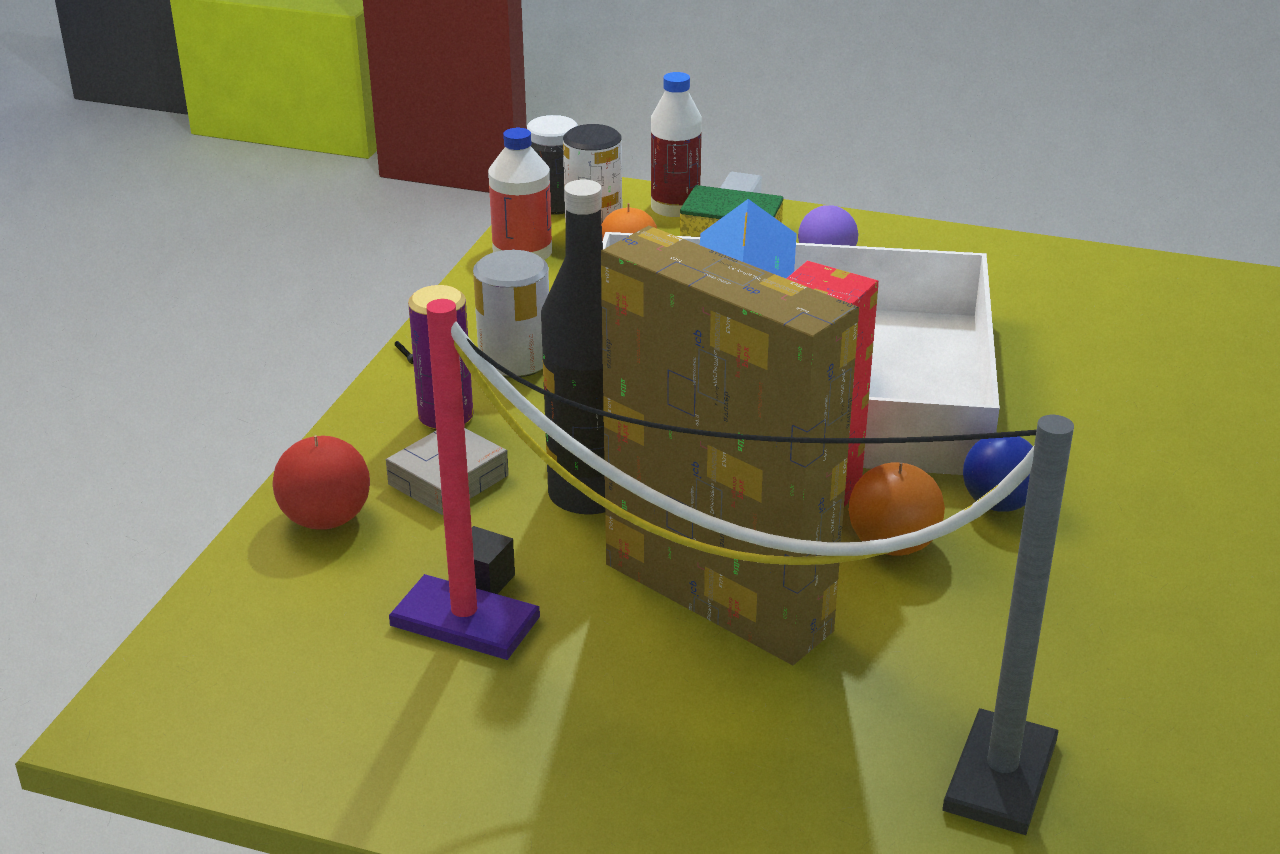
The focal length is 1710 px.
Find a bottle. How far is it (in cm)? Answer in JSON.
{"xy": [520, 197], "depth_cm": 186.8}
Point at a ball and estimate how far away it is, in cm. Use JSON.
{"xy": [828, 227], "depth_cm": 186.6}
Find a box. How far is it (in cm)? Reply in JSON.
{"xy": [423, 469], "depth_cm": 152.6}
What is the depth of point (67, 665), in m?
2.549
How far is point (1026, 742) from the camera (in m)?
1.255
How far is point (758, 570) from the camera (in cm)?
132.7
